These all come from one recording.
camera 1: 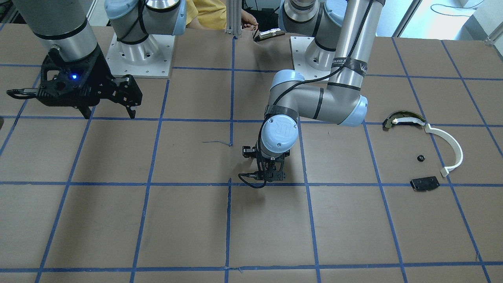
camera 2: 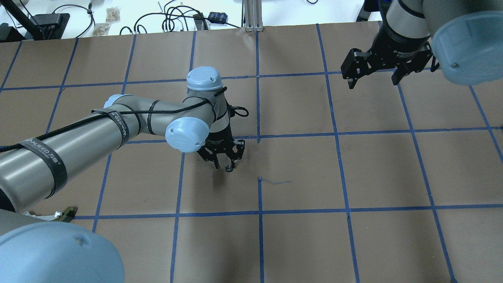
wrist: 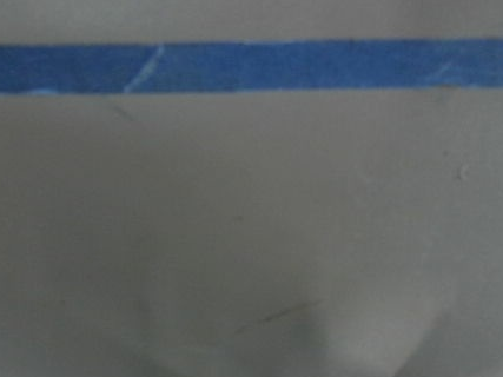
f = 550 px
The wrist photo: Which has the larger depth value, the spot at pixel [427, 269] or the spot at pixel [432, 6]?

The spot at pixel [427, 269]

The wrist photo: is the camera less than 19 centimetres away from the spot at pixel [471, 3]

Yes

